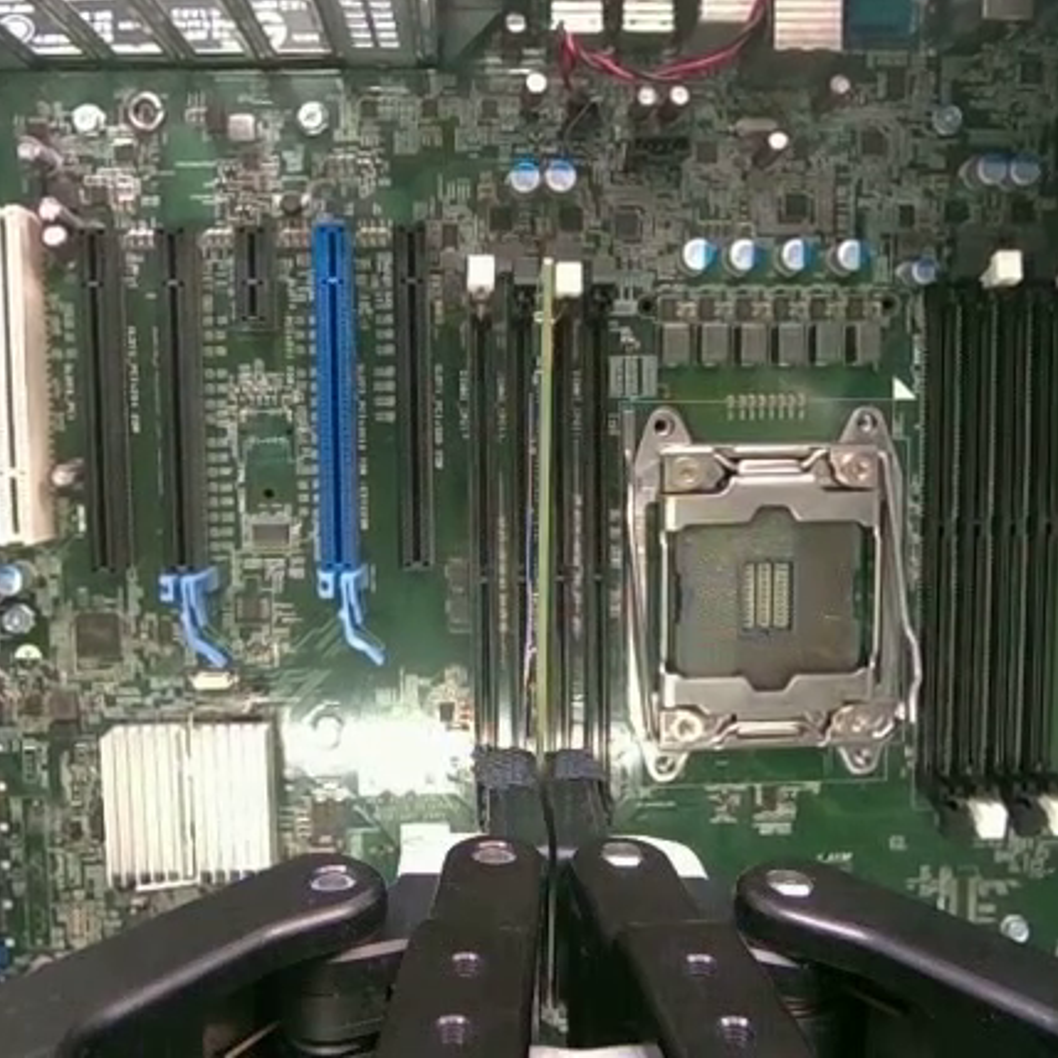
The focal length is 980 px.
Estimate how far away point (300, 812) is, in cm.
27.3
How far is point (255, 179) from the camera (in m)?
0.260
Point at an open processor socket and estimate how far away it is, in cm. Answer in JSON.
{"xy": [774, 592], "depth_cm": 27.0}
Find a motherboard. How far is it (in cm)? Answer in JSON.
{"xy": [280, 490], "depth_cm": 26.6}
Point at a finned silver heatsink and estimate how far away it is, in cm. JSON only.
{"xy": [194, 799], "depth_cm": 26.2}
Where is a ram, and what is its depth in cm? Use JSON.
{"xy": [545, 515], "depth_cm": 26.3}
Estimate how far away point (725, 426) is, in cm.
26.9
